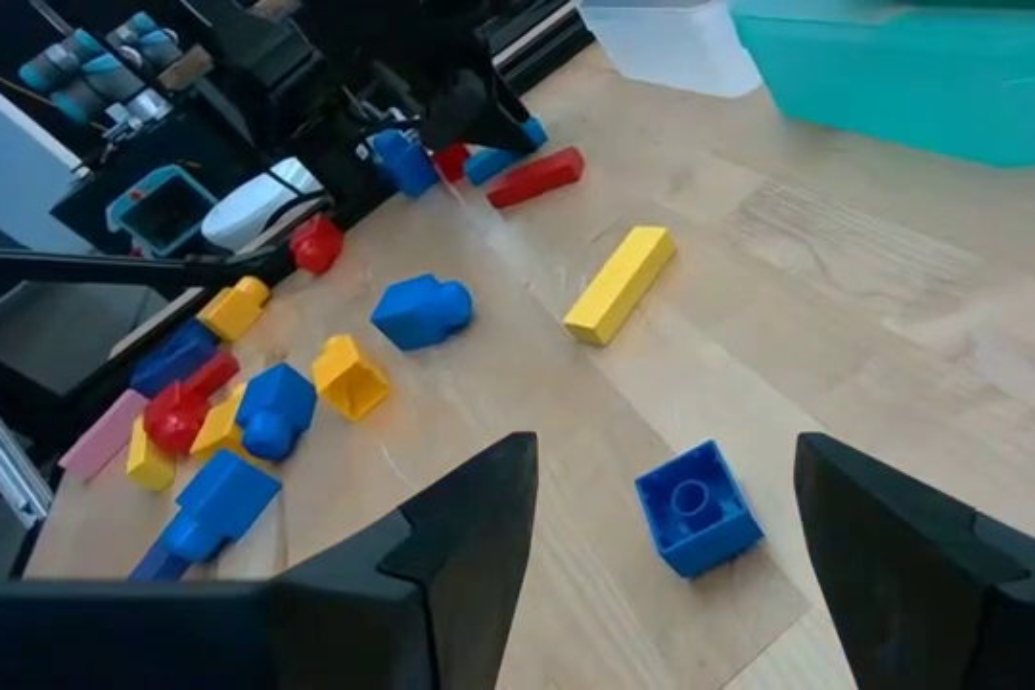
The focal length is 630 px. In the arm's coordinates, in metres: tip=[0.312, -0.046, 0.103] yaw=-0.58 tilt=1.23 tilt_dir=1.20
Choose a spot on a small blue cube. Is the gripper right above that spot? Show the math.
Small blue cube: pixel (690, 508)
Going straight down, the gripper lands at: (848, 663)
Offset right in the picture ≈ -0.035 m
Offset up in the picture ≈ 0.051 m
Picture right, in the arm's axes = (cos(yaw), sin(yaw)) = (cos(-0.58), sin(-0.58)) = (0.836, -0.548)
Picture up, in the arm's axes = (-sin(yaw), cos(yaw)) = (0.548, 0.836)
Move = offset right · picture right + offset up · picture up = -0.035 · (0.836, -0.548) + 0.051 · (0.548, 0.836) = (-0.001, 0.062) m
New position = tip + move = (0.312, -0.046) + (-0.001, 0.062) = (0.311, 0.016) m
Distance to move = √((-0.001)² + 0.062²) = 0.062 m
Lined up (within 0.02 m)? 0.062 ≥ 0.02, so no
